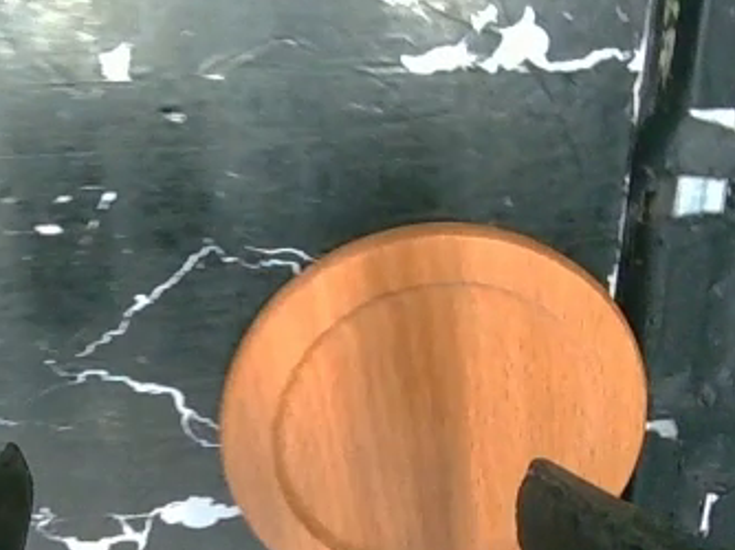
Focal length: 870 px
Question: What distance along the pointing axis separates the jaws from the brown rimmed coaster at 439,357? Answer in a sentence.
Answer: For the fingertips to be even with the brown rimmed coaster at 439,357, the arm must advance 0.033 m.

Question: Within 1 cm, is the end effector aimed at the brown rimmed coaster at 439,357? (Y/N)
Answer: N

